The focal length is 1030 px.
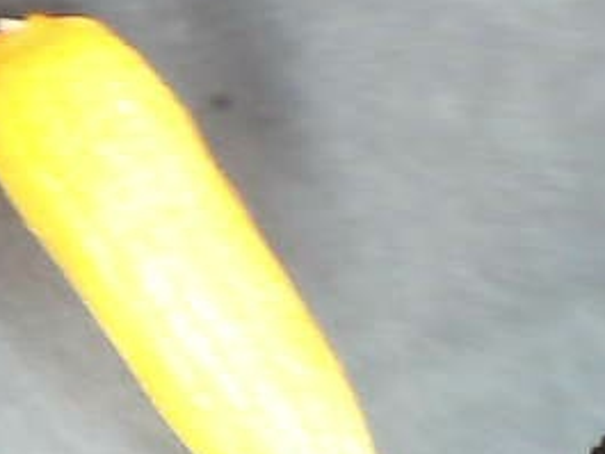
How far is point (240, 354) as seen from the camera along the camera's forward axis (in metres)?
0.216

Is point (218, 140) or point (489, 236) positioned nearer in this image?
point (218, 140)

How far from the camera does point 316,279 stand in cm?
26.5

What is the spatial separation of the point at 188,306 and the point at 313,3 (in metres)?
0.101

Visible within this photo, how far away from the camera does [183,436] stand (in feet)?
0.745

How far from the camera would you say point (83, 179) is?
0.207 metres

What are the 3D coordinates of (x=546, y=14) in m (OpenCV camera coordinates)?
(0.069, -0.060, 0.301)

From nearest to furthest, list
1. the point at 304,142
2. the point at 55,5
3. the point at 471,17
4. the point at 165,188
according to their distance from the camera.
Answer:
the point at 165,188 < the point at 55,5 < the point at 304,142 < the point at 471,17

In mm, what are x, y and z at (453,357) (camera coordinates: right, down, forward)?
(40, 35, 278)

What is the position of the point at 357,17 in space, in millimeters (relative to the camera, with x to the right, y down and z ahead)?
(14, -56, 279)

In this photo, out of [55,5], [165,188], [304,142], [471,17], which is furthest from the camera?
[471,17]

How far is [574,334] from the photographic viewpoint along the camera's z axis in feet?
0.960

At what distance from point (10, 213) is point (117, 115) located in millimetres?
46

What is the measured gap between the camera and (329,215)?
269mm

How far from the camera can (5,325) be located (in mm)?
235

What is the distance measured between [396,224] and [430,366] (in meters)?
0.039

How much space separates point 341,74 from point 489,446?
10.7 cm

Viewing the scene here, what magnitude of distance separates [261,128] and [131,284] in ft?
0.228

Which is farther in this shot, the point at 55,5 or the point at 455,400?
the point at 455,400

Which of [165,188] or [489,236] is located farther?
[489,236]

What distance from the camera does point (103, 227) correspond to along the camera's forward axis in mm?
209

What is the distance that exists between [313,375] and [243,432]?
0.065 feet

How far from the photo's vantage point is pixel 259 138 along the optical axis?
0.264 m
